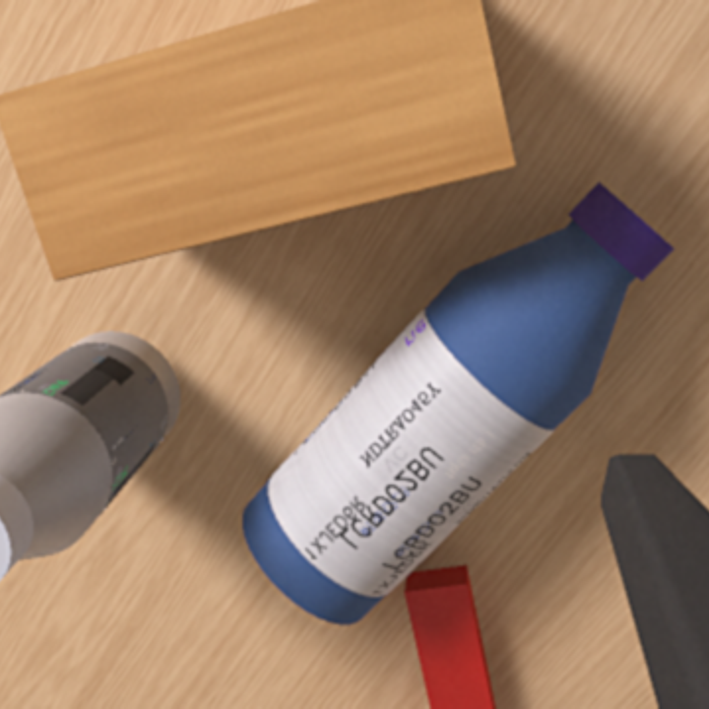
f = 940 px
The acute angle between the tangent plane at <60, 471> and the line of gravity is 25 degrees.
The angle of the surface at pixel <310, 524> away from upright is 64 degrees.
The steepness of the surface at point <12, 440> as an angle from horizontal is 65 degrees.
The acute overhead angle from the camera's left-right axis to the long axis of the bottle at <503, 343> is 50 degrees.
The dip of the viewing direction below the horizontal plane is 72 degrees.
